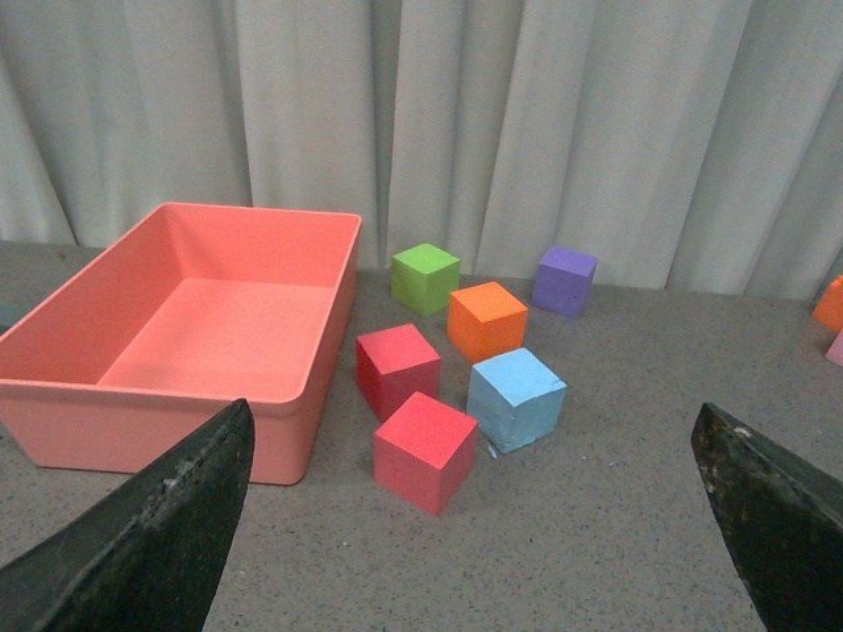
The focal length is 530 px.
**How much further along its pointing direction must the tool tip go to reach the level of the orange cube near 488,319 (millimetres)? Number only.**
384

**What's the left-right separation from the fingertips to the orange cube near 488,319 (millimetres)?**
59 right

